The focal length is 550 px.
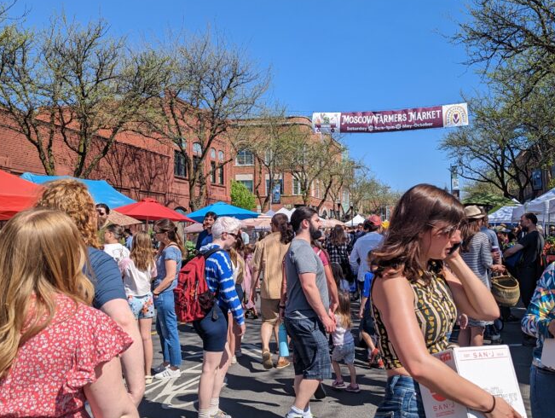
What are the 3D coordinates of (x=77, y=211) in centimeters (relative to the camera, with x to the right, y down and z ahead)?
(-95, 1, 275)

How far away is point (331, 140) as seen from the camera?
43.5 m

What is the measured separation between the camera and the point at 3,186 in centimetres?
861

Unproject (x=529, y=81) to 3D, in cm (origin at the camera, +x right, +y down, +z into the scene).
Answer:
(634, -321, 1316)

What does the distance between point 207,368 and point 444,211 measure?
3386mm

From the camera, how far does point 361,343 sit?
340 inches

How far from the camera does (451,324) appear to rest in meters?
2.16

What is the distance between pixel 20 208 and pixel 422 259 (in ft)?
25.9

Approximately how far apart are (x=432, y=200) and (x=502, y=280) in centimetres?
450

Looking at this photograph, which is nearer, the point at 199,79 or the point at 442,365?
the point at 442,365

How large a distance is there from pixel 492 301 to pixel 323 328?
2.74 metres

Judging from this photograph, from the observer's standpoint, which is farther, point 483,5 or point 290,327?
point 483,5

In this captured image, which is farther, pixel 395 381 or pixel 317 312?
pixel 317 312

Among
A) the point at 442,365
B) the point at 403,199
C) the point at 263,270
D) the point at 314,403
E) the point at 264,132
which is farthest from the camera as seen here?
the point at 264,132

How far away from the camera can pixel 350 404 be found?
5.70 metres

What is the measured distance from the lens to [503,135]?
29.0 metres

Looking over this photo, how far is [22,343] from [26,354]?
39 mm

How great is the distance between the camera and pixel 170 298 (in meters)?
7.45

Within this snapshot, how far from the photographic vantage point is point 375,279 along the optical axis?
6.86ft

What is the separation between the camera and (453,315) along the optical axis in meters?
2.17

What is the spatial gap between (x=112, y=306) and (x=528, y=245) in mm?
7528

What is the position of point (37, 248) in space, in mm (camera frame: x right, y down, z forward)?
(-779, 130, 1892)

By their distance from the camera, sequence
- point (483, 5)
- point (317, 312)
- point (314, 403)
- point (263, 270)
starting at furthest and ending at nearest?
point (483, 5)
point (263, 270)
point (314, 403)
point (317, 312)
